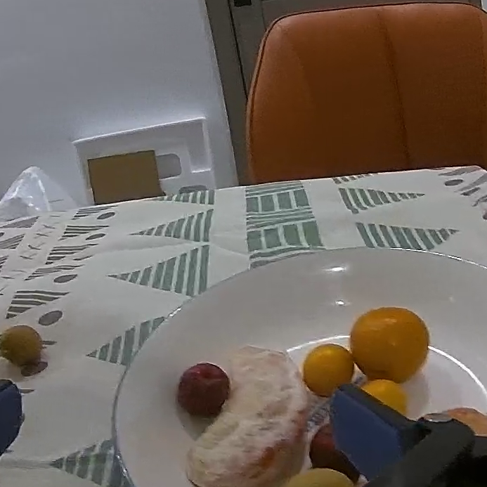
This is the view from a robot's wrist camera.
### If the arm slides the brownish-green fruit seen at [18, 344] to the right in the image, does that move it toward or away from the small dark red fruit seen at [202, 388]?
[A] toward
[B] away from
A

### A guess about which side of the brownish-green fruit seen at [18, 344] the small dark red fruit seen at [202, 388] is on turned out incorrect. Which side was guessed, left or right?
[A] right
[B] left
B

